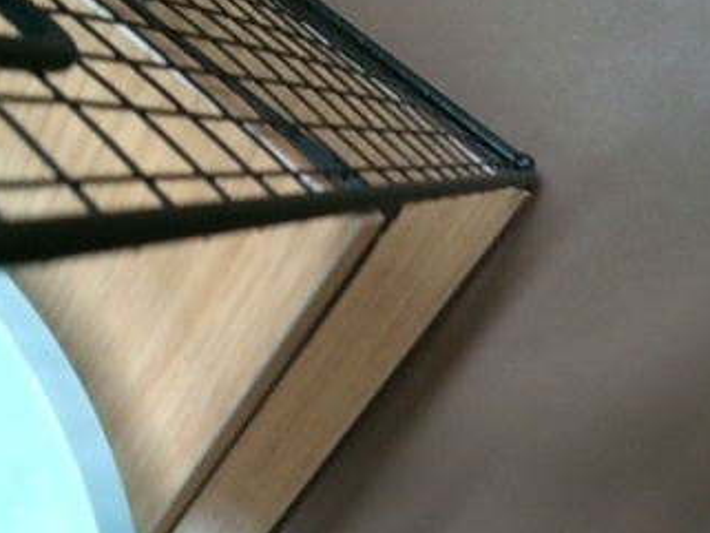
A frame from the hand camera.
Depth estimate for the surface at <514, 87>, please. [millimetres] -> 288 millimetres
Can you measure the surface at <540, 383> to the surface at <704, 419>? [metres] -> 0.055 metres
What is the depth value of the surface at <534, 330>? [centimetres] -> 29.5 centimetres
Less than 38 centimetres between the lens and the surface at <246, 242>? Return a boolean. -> True
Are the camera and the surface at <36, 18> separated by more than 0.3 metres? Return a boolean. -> False
